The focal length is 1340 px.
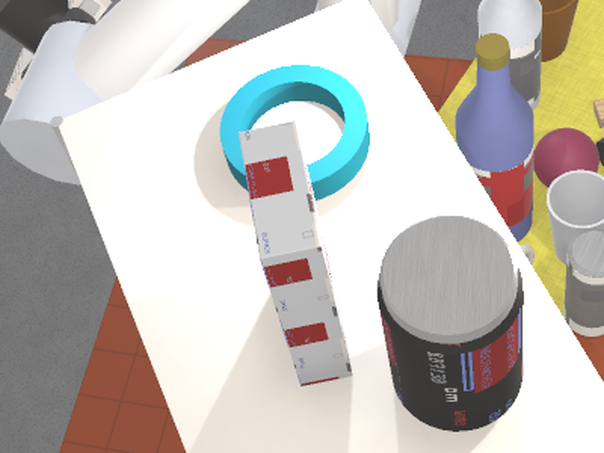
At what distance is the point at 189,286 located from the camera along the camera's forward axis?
938mm

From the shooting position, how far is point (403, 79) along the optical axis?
1.005m

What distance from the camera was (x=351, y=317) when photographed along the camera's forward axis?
0.908 m

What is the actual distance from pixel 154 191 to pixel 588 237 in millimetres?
491

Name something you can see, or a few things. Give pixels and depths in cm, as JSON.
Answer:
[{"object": "bottle", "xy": [517, 24], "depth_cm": 139.8}, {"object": "can", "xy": [594, 281], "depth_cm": 127.9}, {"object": "ball", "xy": [563, 154], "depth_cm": 142.0}]

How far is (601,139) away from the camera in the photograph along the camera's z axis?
4.777 ft

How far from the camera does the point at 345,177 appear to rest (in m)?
0.955

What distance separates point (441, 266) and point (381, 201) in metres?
0.195

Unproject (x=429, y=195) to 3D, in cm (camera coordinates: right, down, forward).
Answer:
(9.0, -2.2, 95.0)

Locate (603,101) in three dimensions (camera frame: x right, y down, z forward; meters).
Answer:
(0.336, -0.139, 1.505)

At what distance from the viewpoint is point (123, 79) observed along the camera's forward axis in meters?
1.183

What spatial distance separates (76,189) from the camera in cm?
233.5

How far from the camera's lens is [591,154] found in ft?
4.679
